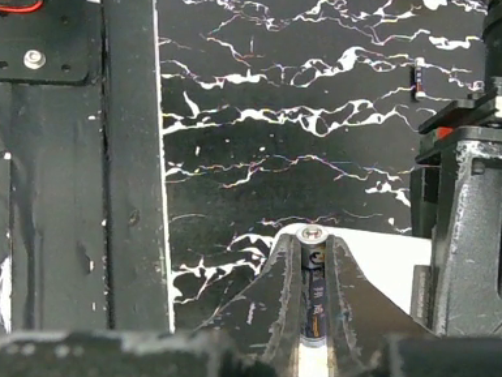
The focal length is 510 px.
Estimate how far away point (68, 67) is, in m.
0.379
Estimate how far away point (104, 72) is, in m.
0.399
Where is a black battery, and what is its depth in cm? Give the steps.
Pixel: (312, 253)
Edge pixels: (313, 245), (313, 345)
Span in the image = 345 - 245 = 100 px
True span ~ 2.9 cm
Depth = focal length * true span / span in the image = 510 * 2.9 / 100 = 14.8 cm
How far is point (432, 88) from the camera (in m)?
0.520
